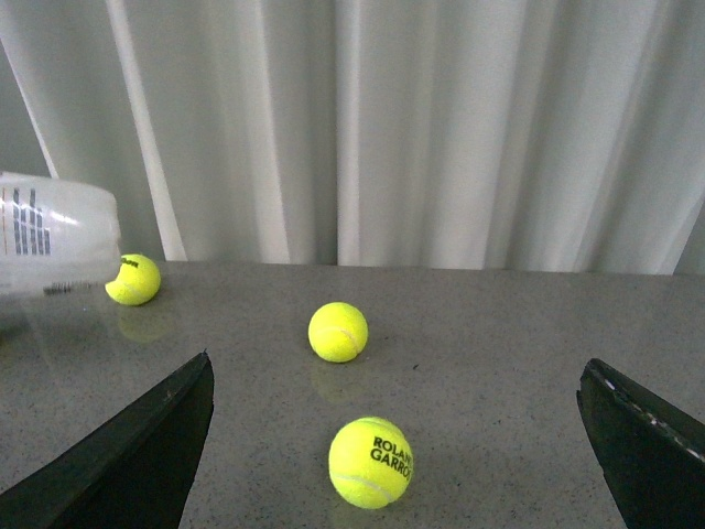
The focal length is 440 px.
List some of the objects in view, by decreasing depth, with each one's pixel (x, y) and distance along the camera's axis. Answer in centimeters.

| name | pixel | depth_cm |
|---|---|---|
| yellow tennis ball | [138, 280] | 56.9 |
| yellow tennis ball | [338, 331] | 47.2 |
| yellow tennis ball | [370, 461] | 32.5 |

